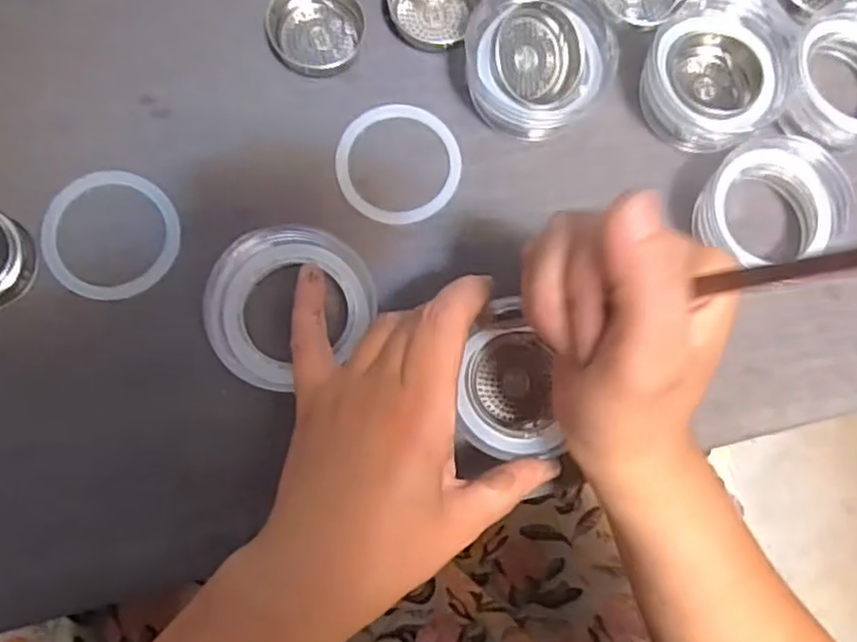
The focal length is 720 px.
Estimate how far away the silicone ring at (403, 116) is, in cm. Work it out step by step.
Edges: (334, 165), (462, 165)
Real size ≈ 6.1 cm
Apparent size = 462 - 334 = 128 px
Distance from the camera = focal length * real size / apparent size = 720 * 6.1 / 128 = 34.3 cm
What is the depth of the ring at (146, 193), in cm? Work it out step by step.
Edges: (40, 235), (180, 235)
Real size ≈ 6.3 cm
Apparent size = 180 - 40 = 140 px
Distance from the camera = focal length * real size / apparent size = 720 * 6.3 / 140 = 32.4 cm
